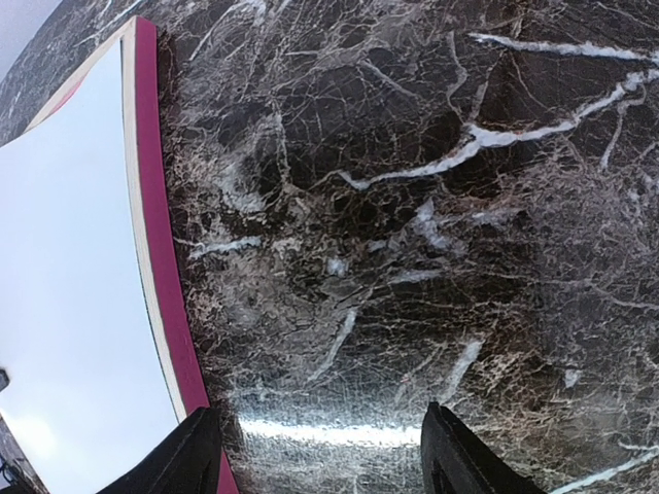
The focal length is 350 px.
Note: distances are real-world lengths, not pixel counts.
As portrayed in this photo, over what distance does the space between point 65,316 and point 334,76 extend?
27.5 centimetres

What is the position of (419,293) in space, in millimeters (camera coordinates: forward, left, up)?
(136, -40, -18)

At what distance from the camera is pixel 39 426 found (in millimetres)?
291

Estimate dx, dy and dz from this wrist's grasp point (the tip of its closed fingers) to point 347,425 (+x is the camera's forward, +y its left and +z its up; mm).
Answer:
(56, -12, -31)

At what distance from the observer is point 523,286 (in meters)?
0.119

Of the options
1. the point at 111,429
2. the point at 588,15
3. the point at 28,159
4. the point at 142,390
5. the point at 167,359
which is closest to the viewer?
the point at 588,15

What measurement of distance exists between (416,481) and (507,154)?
149mm

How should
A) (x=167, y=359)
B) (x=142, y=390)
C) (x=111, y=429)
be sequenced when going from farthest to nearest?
(x=111, y=429) → (x=142, y=390) → (x=167, y=359)

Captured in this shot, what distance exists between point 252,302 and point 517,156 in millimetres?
134

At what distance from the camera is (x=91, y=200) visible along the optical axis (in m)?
0.213

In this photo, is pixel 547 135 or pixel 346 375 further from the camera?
pixel 346 375

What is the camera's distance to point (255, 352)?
168 mm

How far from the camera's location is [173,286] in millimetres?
182

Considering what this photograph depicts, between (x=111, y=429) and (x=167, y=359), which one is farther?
(x=111, y=429)

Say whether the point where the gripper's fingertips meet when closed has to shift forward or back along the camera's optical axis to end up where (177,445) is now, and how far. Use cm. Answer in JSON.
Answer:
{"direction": "back", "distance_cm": 2.3}

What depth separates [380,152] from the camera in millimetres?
140

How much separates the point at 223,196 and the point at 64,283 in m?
0.185

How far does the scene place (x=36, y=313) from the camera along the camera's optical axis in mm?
269

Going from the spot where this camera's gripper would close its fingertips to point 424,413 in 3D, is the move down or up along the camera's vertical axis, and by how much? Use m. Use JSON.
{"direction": "down", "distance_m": 0.019}

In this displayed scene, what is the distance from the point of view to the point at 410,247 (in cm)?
13.7

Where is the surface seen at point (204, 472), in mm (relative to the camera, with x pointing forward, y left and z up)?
(81, 32, -63)

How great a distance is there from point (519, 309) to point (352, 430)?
9.2cm

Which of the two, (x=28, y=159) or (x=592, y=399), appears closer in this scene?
(x=592, y=399)

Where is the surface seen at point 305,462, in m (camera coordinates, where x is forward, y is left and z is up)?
(0.159, 0.008, -0.111)

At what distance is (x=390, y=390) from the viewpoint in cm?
14.1

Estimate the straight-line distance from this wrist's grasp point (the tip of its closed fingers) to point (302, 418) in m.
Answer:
0.073

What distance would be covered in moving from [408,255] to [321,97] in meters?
0.080
